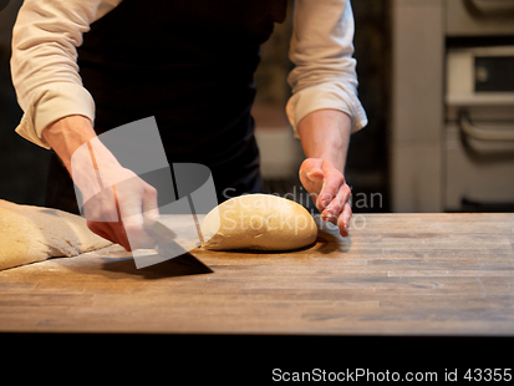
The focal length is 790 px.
The portioned dough located at (258,224) lies at roughly 109.8cm from the camera.
The actual length of the portioned dough located at (258,224) is close to 16.0cm.
